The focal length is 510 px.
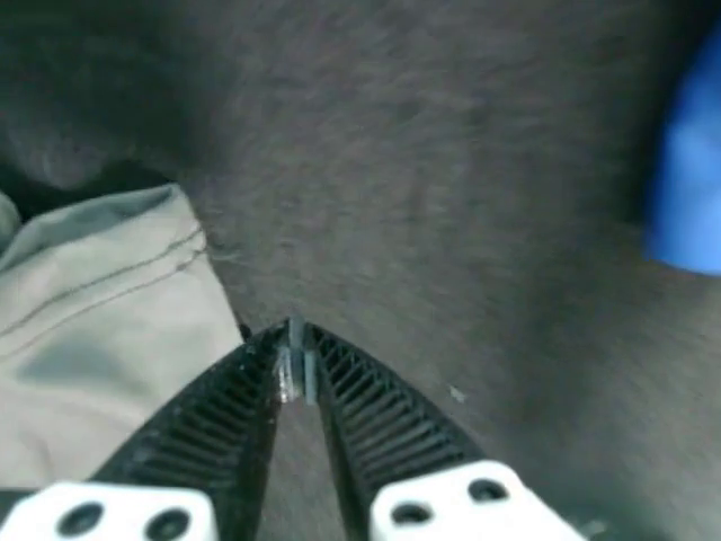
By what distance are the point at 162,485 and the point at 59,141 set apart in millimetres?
148

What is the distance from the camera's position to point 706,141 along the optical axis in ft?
0.49

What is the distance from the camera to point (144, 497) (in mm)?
73

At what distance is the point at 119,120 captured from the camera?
0.18 metres

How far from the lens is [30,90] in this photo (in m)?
0.17

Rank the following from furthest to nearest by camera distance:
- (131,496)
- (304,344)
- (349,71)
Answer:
(349,71) → (304,344) → (131,496)

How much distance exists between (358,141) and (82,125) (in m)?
0.10

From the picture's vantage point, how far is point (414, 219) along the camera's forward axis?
0.631ft

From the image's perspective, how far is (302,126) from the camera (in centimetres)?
17.9

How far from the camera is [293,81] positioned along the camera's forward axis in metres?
0.17

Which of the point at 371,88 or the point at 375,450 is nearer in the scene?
the point at 375,450

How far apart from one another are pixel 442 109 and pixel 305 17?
0.05 m

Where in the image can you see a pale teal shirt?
[90, 328]

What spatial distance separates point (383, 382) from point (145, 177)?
0.13m

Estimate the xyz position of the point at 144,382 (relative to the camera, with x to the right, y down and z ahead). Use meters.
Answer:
(-0.081, 0.042, 0.193)

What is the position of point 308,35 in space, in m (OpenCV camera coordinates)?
(-0.017, -0.077, 0.166)

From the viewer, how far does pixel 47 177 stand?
0.18 m

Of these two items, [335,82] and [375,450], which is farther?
[335,82]
